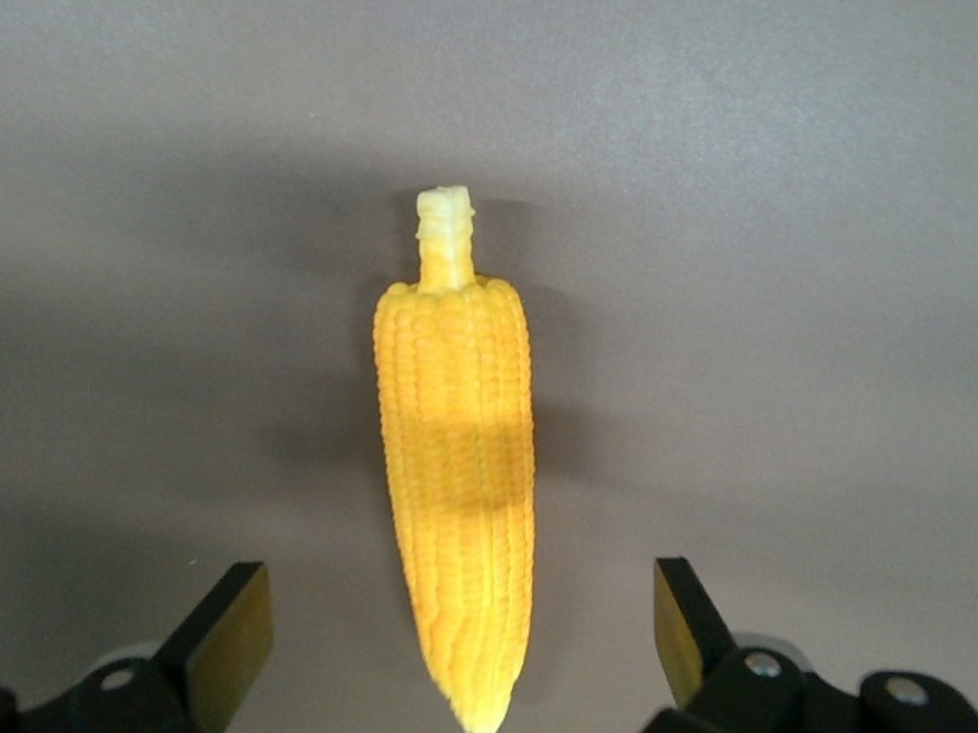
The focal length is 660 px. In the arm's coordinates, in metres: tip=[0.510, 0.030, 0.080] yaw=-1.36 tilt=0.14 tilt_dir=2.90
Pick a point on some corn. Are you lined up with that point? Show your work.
Corn: at (455, 448)
Spot straight below the gripper: (478, 495)
Offset right in the picture ~ -0.007 m
Offset up in the picture ~ 0.016 m
Picture right, in the arm's axes = (cos(yaw), sin(yaw)) = (cos(-1.36), sin(-1.36)) = (0.209, -0.978)
Picture up, in the arm's axes = (-sin(yaw), cos(yaw)) = (0.978, 0.209)
Move = offset right * picture right + offset up * picture up = -0.007 * (0.209, -0.978) + 0.016 * (0.978, 0.209) = (0.014, 0.010) m
New position = tip + move = (0.510, 0.030) + (0.014, 0.010) = (0.524, 0.040) m
Length of the move = sqrt(0.014**2 + 0.010**2) = 0.017 m
Lined up (within 0.02 m)? 0.017 < 0.02, so yes
